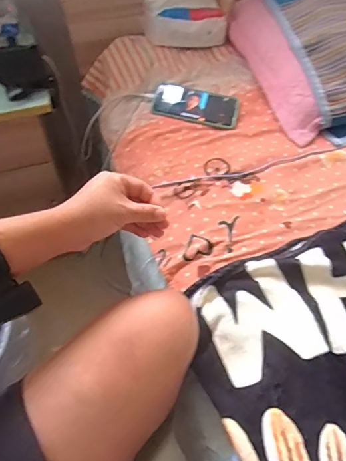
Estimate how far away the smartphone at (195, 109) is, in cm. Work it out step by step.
Edge pixels: (153, 96), (238, 116)
Physical size across the line of sight ≈ 17.3 cm
Apparent size = sqrt((238 - 153)^2 + (116 - 96)^2) = 87 px
Focal length ≈ 410 px
Distance = focal length * physical size / apparent size = 410 * 17.3 / 87 = 81.5 cm
